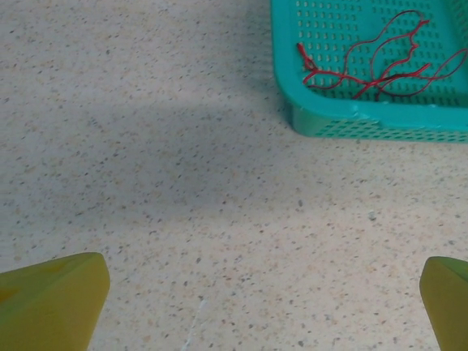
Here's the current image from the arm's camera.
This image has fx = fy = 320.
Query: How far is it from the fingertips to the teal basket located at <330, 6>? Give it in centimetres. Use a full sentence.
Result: Measured from the fingertips, the teal basket located at <330, 6> is 34.6 cm away.
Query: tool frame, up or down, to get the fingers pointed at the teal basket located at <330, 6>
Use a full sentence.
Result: In gripper coordinates, the vertical direction toward the teal basket located at <330, 6> is up.
